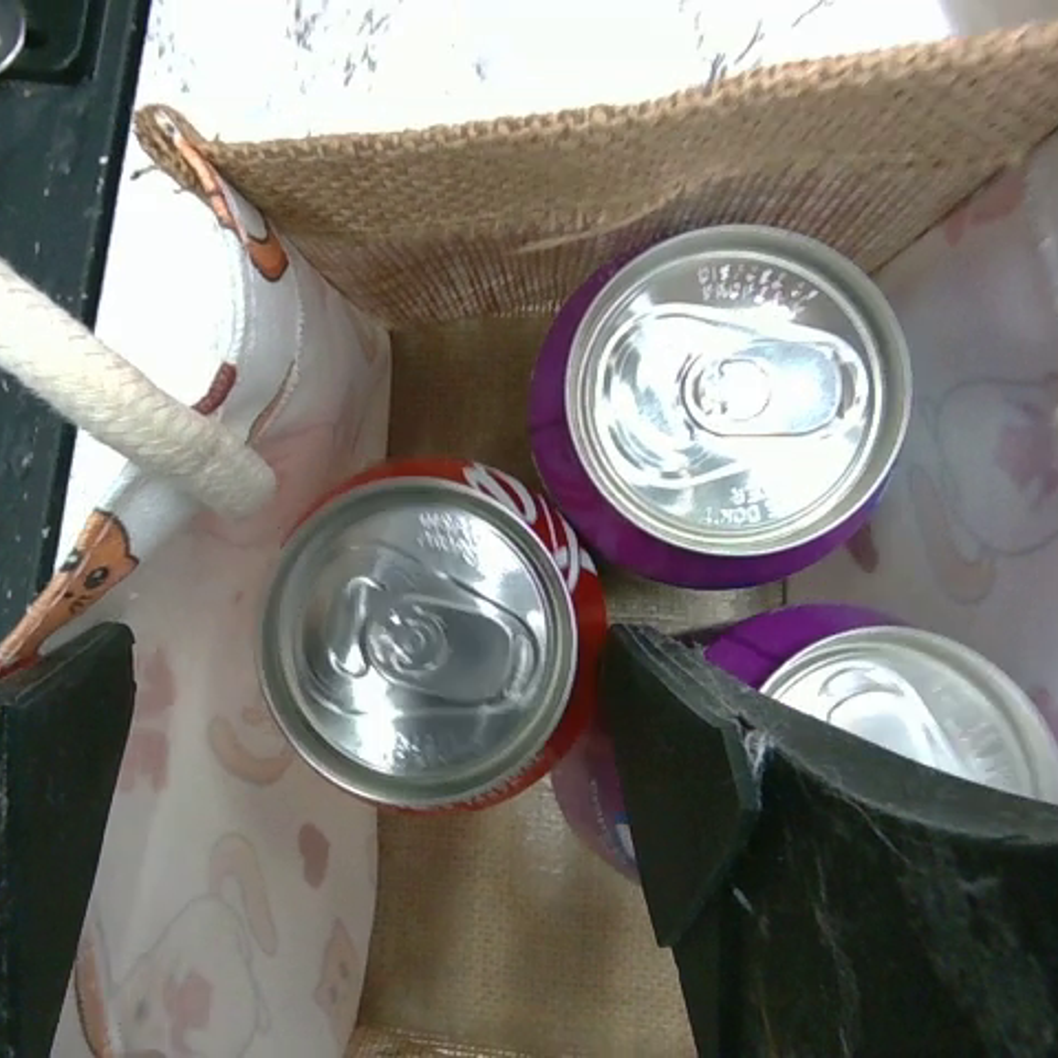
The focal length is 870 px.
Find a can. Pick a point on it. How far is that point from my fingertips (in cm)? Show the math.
Where the fingertips would meet: at (367, 639), depth ≈ 14.9 cm
Can: at (724, 375), depth ≈ 14.2 cm
Ahead = object depth - fingertip depth = 14.2 - 14.9 = -0.7 cm
Right of the fingertips ≈ 5.9 cm
Down from the fingertips ≈ -4.4 cm
Distance = √(ahead² + right² + down²) = √((-0.7)² + 5.9² + (-4.4)²) = 7.4 cm
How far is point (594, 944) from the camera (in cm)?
24.5
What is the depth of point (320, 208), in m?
0.13
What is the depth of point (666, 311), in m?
0.14
